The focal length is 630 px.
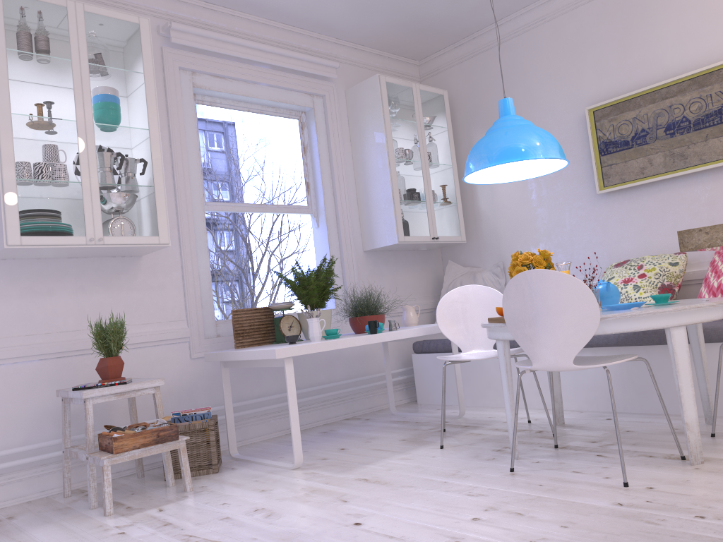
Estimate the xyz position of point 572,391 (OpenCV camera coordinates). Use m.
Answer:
(1.31, 0.75, 3.89)

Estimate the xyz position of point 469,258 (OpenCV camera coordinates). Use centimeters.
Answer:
(92, -11, 537)

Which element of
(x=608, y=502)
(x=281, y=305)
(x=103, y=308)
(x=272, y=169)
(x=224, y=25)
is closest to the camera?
(x=608, y=502)

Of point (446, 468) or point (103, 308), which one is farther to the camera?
point (103, 308)

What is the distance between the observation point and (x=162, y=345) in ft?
12.4

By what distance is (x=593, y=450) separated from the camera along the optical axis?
2880 mm

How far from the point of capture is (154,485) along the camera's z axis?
10.4ft

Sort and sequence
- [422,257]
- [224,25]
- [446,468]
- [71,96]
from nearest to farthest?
[446,468] < [71,96] < [224,25] < [422,257]

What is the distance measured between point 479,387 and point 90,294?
2613 mm

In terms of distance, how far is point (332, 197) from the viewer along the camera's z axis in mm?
4872

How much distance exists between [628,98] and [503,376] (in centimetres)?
242

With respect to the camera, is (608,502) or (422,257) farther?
(422,257)

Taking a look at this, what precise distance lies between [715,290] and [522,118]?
1463mm

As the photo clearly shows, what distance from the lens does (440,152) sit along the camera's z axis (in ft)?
16.9

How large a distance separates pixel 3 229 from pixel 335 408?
2.52 m

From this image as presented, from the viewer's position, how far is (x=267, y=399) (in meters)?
4.14

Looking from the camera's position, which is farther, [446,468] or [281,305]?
[281,305]

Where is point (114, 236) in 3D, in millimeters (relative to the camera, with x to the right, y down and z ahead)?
(-1287, -178, 3256)

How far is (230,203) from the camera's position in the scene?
437cm

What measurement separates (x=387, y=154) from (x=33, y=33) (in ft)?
8.05

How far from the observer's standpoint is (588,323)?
2.43m

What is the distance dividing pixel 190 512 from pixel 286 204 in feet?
8.45

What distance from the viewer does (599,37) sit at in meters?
4.44
